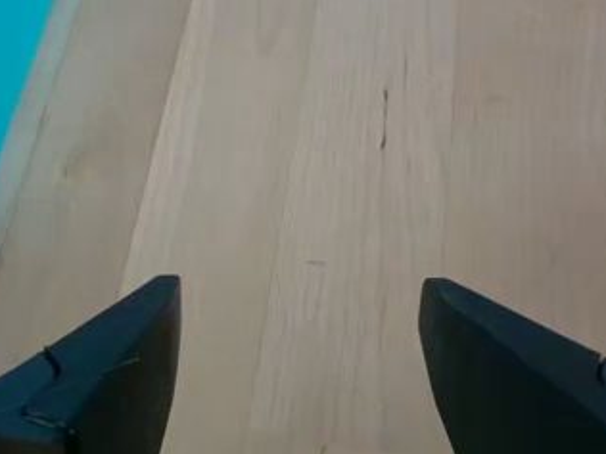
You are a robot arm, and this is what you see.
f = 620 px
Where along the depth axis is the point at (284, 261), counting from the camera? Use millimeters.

About 182 mm from the camera.

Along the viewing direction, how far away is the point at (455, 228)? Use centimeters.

I'd estimate 17.7 cm.

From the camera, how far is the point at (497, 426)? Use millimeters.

It's roughly 84 mm from the lens.

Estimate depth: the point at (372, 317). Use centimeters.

About 17.3 cm from the camera.

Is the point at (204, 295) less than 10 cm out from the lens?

No

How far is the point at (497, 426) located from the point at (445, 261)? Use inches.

The distance is about 3.6 in.

